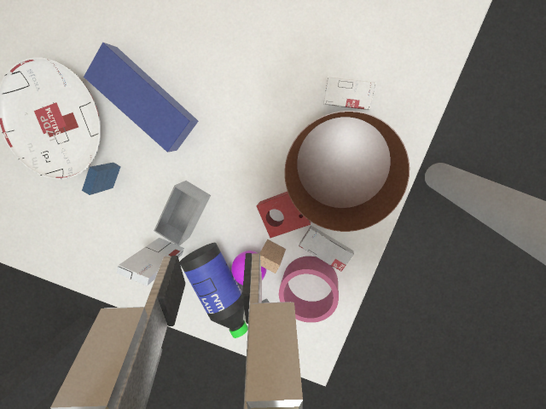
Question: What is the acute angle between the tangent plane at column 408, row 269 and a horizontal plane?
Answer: 0 degrees

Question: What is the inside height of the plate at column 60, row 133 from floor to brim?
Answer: 1.4cm

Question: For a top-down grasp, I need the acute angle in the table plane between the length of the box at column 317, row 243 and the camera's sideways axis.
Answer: 29 degrees

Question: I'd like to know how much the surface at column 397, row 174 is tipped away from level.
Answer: 87 degrees

